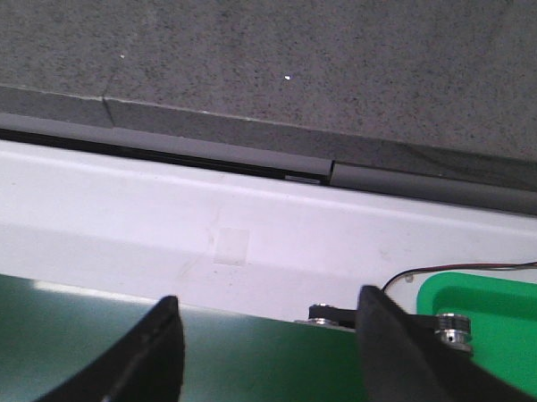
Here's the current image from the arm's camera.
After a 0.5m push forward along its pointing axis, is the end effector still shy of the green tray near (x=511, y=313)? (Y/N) N
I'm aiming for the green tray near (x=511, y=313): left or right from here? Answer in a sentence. Measured against the claw, the green tray near (x=511, y=313) lies right.
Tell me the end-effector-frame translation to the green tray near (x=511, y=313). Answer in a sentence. The hand-frame displacement from the fingertips to the green tray near (x=511, y=313) is 0.213m right, 0.157m down and 0.238m forward.
